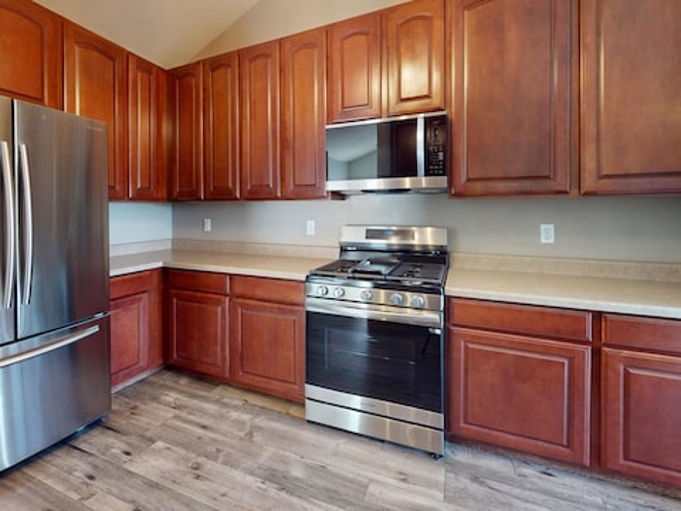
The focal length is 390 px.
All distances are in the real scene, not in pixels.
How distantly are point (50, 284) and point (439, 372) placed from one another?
1967 mm

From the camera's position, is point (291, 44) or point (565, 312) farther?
point (291, 44)

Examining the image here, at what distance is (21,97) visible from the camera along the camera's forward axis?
203cm

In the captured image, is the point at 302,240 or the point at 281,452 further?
the point at 302,240

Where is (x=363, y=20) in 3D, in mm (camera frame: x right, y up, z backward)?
(135, 1422, -2351)

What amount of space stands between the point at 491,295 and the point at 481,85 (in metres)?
1.12

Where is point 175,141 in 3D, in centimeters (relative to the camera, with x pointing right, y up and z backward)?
(-134, 92, -304)

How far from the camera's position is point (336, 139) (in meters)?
2.40

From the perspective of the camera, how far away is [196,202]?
130 inches

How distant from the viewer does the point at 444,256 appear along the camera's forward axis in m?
2.52

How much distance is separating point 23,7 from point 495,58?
2.57 metres

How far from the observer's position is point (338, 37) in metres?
2.42

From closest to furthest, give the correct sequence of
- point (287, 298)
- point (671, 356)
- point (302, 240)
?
point (671, 356) → point (287, 298) → point (302, 240)

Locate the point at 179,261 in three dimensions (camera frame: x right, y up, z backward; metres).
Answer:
(-1.18, -0.05, -2.74)

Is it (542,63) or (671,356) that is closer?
(671,356)

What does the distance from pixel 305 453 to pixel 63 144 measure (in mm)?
1991

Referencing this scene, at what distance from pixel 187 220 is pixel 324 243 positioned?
1413 mm

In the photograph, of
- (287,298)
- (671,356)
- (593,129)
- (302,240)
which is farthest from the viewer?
(302,240)

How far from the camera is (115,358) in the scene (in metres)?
2.42

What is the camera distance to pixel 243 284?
2483mm

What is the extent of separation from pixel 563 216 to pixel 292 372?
6.05 feet

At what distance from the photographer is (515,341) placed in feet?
6.09

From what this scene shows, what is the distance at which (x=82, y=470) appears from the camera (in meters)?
1.79
